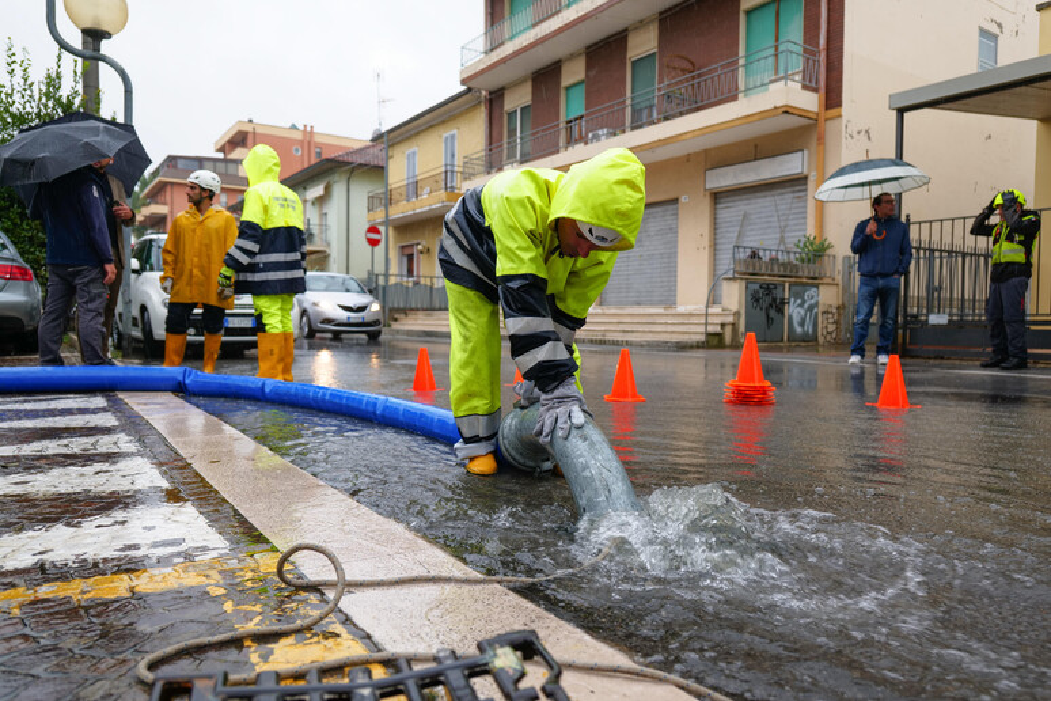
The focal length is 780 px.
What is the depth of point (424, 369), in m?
6.754
